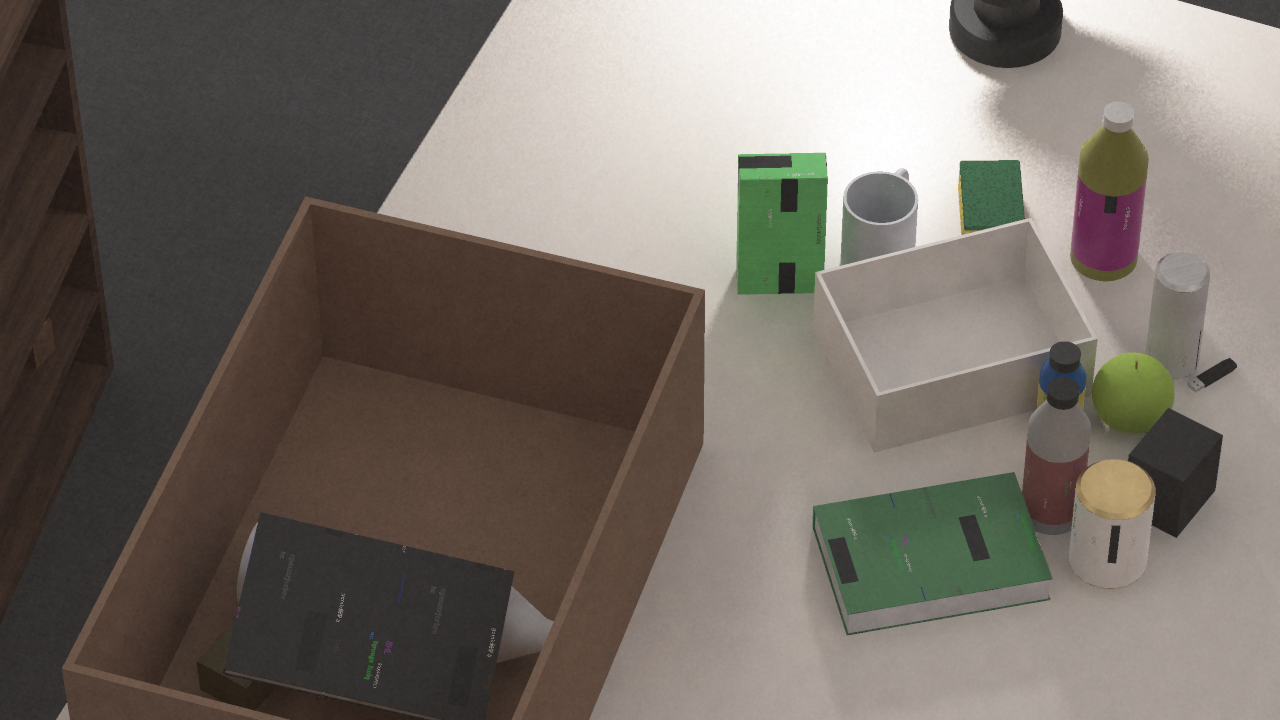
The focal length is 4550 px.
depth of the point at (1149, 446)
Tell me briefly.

I'd say 4.32 m.

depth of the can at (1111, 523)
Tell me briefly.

I'd say 4.23 m.

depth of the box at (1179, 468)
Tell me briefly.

I'd say 4.30 m.

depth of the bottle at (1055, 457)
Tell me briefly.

I'd say 4.27 m.

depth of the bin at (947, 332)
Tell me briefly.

I'd say 4.52 m.

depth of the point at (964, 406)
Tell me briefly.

I'd say 4.42 m.

